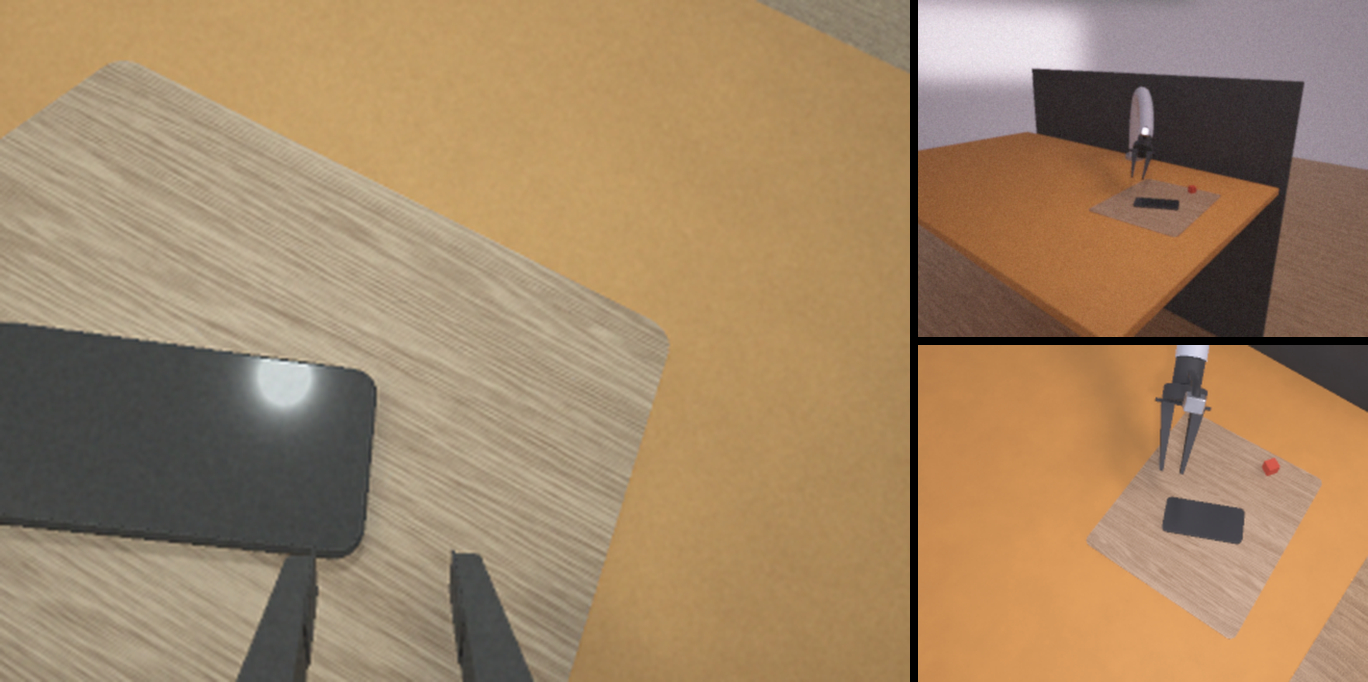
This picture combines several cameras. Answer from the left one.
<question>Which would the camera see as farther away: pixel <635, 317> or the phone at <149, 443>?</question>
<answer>pixel <635, 317></answer>
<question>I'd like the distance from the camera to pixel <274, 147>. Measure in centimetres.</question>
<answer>29.2 centimetres</answer>
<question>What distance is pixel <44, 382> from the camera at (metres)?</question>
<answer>0.195 metres</answer>
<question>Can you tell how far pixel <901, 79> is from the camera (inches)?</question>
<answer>19.0 inches</answer>
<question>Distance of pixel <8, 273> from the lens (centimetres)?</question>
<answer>22.1 centimetres</answer>
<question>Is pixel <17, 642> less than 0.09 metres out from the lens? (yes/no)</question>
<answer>no</answer>
